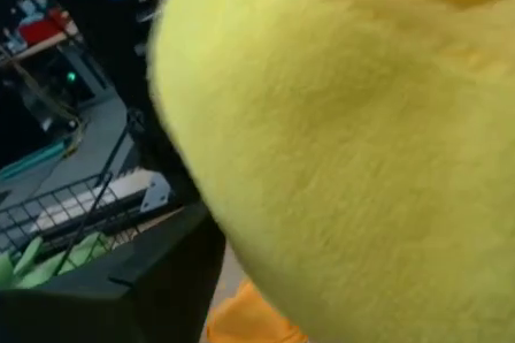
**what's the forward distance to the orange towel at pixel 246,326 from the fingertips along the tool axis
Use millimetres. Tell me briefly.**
188 millimeters ahead.

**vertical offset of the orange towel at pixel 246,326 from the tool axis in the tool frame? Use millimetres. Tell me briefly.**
You'd move 232 millimeters down.

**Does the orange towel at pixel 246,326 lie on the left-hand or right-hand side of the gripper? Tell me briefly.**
My answer: left.

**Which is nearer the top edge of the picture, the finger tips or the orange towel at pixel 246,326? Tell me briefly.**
The finger tips are closer to the top edge than the orange towel at pixel 246,326.

